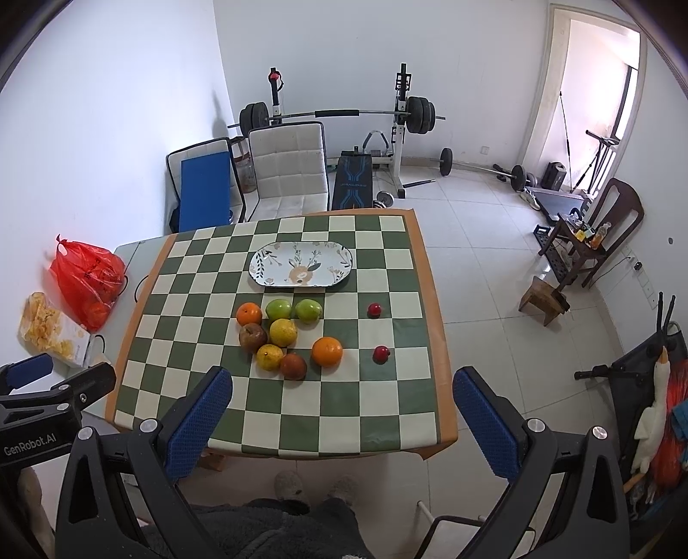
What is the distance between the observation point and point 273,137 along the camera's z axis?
3.833 feet

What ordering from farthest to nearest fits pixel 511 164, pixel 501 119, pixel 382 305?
pixel 511 164, pixel 501 119, pixel 382 305

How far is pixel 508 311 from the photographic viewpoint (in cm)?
143.9

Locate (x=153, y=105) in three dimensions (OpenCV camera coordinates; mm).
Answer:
(-1004, -995, 872)

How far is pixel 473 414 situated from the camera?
9.1 centimetres

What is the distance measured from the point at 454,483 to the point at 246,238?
1.342 metres

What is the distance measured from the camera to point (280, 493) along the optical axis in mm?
866

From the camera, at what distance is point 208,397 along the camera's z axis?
0.093 metres

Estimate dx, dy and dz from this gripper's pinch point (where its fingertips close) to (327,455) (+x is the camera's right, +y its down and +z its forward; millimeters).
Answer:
(-30, 281, 319)

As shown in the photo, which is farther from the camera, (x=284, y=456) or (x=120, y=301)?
(x=120, y=301)

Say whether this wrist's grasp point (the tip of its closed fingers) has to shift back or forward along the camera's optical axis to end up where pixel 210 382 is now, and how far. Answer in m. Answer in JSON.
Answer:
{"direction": "back", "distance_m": 0.031}

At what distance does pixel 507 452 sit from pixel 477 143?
2989 millimetres

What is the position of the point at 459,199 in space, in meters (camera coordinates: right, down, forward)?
(1.053, -0.833, 2.108)

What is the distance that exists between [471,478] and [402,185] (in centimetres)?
222.2

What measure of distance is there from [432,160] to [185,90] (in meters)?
2.343

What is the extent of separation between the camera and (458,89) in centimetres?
172.7

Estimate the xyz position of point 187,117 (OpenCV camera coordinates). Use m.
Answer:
(-1.009, -1.147, 1.234)

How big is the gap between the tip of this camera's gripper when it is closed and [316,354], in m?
0.420

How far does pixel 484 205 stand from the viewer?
6.803 feet

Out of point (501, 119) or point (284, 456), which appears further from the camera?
point (501, 119)

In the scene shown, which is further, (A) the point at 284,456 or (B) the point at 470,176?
(B) the point at 470,176

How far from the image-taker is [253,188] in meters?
2.241

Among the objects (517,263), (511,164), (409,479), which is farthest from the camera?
(511,164)

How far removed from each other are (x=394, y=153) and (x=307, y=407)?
7.238 feet

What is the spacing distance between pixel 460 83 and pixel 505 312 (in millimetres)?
2050

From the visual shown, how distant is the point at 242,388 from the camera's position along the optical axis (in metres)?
0.523

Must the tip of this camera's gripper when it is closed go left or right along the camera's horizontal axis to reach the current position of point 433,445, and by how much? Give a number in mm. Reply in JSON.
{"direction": "right", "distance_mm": 183}
